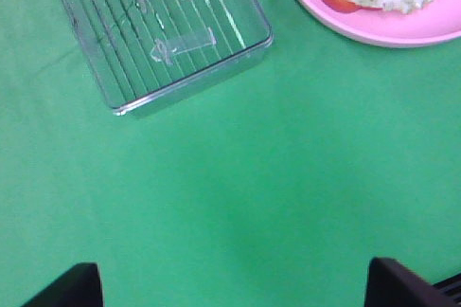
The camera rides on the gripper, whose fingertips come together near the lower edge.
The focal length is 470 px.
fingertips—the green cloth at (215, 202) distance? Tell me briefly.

My estimate: 25.2 centimetres.

